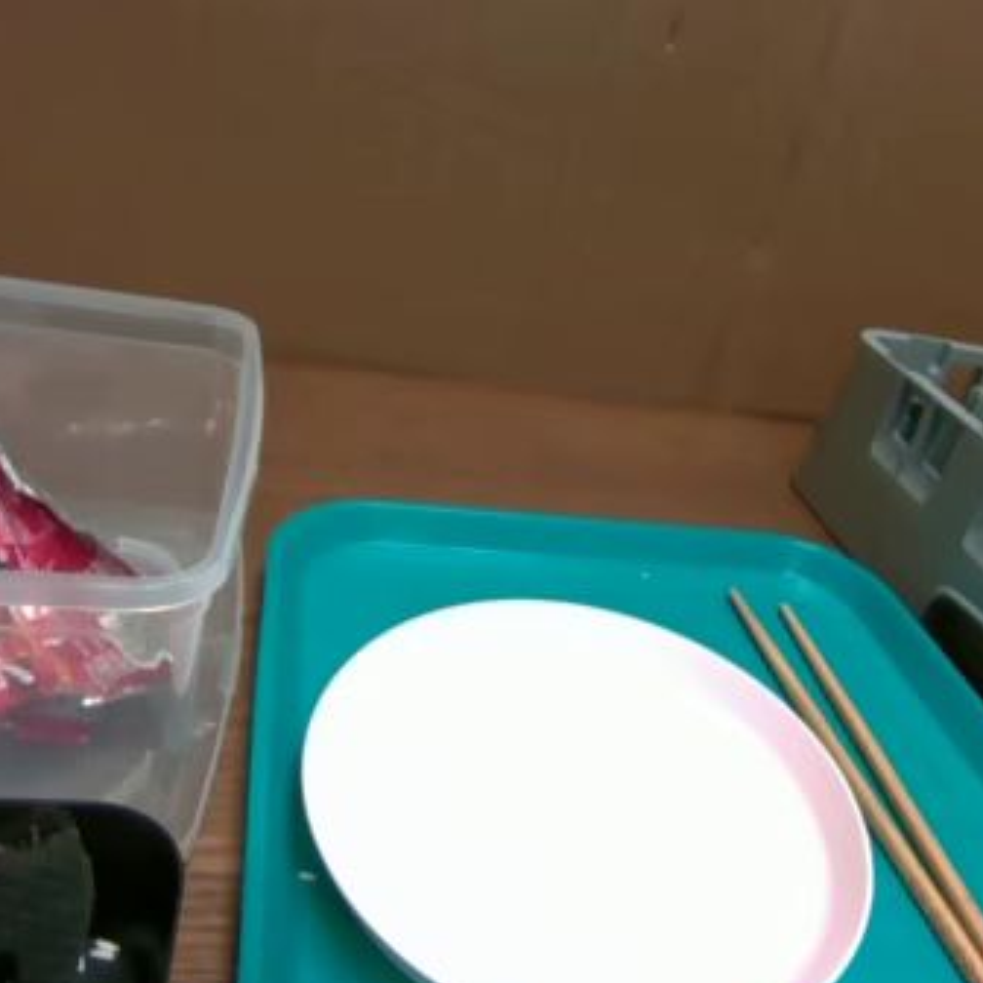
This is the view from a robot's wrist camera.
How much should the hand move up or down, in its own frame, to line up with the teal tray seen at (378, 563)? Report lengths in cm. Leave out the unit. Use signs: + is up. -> -12.9
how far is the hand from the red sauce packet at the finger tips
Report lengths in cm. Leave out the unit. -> 17.2
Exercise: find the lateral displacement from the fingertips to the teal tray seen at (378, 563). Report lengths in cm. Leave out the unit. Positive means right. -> -7.5
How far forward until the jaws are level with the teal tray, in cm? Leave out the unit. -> 30.2
